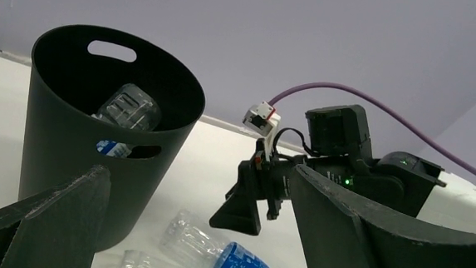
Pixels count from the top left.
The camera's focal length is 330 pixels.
How far in front of the end effector tip, along its axis, is the bottle @ <199, 248>?
[A] 4 inches [B] 9 inches
Answer:
[A]
Tell me whether the bottle @ <199, 248> sits left of the fingers.
[A] No [B] Yes
Answer:
[B]
